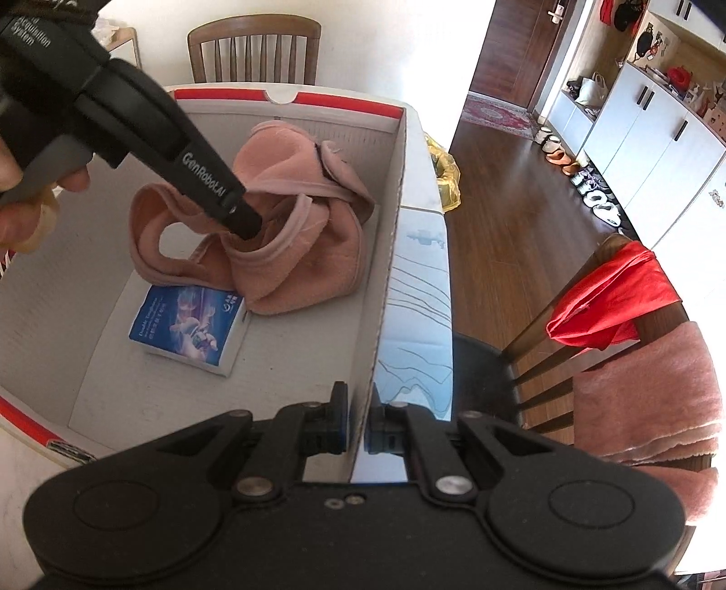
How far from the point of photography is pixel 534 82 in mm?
2062

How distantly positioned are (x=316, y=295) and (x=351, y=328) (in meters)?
0.04

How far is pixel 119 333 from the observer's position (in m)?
0.21

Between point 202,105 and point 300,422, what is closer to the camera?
point 300,422

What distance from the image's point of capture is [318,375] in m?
0.22

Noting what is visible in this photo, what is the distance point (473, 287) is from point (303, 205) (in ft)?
3.73

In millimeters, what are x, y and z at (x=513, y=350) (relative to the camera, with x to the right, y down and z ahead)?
(302, 75, 608)

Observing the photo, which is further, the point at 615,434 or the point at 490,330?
the point at 490,330

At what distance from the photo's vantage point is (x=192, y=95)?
0.706ft

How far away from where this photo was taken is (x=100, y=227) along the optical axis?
7.26 inches

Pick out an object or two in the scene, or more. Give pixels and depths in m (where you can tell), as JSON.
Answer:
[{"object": "wooden chair", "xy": [655, 326]}, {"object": "red cloth", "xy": [613, 300], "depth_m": 0.347}, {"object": "blue booklet", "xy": [191, 327], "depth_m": 0.197}, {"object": "pink towel", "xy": [649, 395]}]

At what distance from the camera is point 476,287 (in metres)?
1.23

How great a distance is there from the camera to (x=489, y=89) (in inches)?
86.75

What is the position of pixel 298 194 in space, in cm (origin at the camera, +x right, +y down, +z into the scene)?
(-3.6, -7.2, 19.6)

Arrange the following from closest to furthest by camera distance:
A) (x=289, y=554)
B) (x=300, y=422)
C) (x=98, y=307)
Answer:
(x=289, y=554) → (x=300, y=422) → (x=98, y=307)

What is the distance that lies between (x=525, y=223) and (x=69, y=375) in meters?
1.75

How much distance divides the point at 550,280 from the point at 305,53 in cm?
130.3

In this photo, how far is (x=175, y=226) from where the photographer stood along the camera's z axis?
269 mm
